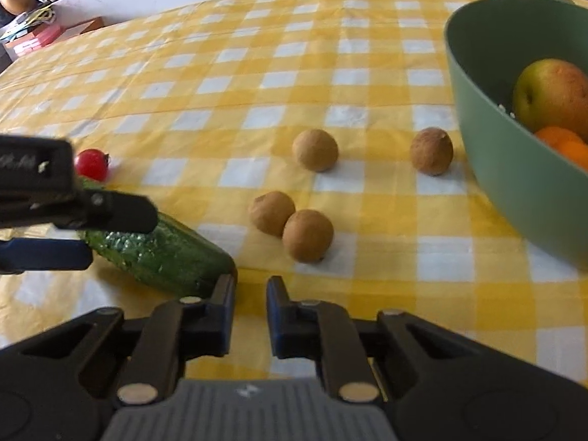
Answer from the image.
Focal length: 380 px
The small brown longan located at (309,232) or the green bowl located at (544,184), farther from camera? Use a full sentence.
Between the small brown longan located at (309,232) and the green bowl located at (544,184), the object deeper in the scene is the small brown longan.
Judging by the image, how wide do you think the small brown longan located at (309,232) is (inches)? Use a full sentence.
To fit around the small brown longan located at (309,232), the fingers should spread 0.9 inches.
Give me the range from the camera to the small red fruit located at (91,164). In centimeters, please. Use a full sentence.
Relative to the camera, the small red fruit located at (91,164) sits at a depth of 26.9 centimeters.
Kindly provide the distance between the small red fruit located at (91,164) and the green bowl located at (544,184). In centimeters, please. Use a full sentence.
A straight line from the small red fruit located at (91,164) to the green bowl located at (544,184) would be 28.2 centimeters long.
